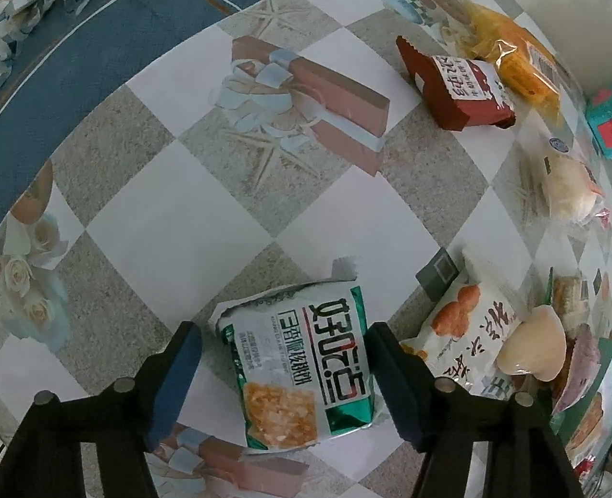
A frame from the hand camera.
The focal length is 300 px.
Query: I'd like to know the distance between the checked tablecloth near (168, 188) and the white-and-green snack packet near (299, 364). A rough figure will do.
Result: around 9 cm
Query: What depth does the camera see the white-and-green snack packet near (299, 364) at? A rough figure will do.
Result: around 10 cm
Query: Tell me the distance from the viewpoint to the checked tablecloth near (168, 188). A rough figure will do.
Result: around 12 cm
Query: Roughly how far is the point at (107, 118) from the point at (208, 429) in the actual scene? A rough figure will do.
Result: around 16 cm
